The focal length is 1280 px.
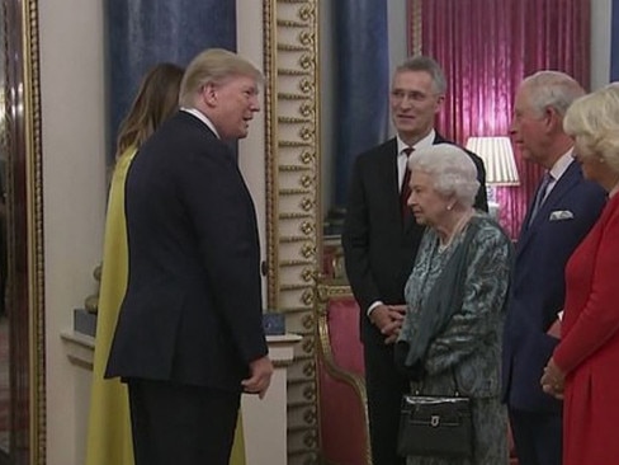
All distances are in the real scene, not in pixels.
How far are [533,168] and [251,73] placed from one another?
492 centimetres

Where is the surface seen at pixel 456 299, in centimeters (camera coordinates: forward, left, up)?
(367, -42, -19)

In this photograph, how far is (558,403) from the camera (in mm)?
3336

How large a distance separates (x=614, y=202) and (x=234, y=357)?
1.07 m

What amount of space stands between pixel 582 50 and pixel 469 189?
4.73 metres

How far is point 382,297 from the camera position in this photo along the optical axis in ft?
13.8

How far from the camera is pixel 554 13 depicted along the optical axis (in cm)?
820

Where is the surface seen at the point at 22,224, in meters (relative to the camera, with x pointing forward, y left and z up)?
(5.06, 1.13, 0.03)

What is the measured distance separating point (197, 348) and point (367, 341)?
1.02m

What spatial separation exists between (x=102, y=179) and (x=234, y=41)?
2.48ft

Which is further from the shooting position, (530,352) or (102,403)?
(102,403)

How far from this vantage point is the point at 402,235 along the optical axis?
13.9 feet

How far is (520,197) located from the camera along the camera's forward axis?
26.6 ft

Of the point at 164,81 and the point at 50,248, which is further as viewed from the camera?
the point at 50,248

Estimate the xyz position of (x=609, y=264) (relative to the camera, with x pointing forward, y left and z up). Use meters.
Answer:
(2.97, -0.69, -0.07)

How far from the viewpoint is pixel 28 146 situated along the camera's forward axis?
4950mm

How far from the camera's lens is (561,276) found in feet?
10.9

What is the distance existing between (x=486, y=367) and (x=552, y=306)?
417 mm

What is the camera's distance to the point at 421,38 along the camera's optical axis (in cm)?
783

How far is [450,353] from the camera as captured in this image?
367 centimetres

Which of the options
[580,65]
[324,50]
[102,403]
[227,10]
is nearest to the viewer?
[102,403]

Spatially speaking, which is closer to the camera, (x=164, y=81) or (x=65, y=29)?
(x=164, y=81)

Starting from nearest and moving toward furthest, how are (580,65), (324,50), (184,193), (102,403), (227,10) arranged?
(184,193)
(102,403)
(227,10)
(324,50)
(580,65)
